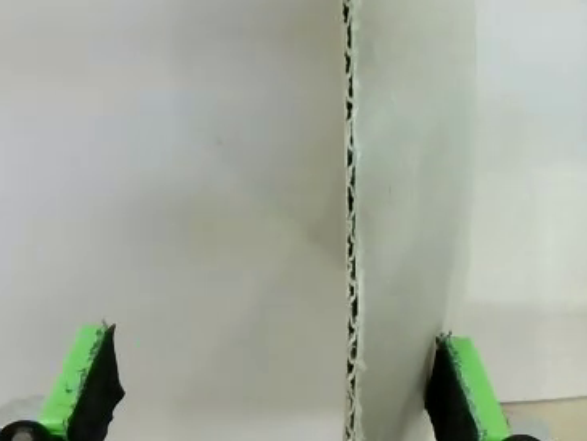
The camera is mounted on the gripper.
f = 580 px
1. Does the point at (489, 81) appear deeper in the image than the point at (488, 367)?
No.
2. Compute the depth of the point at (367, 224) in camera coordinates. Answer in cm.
Around 10.9 centimeters.
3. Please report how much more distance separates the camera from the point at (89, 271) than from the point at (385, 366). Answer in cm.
Around 19.0 centimeters.
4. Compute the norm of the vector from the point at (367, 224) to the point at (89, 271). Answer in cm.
Around 24.0 centimeters.
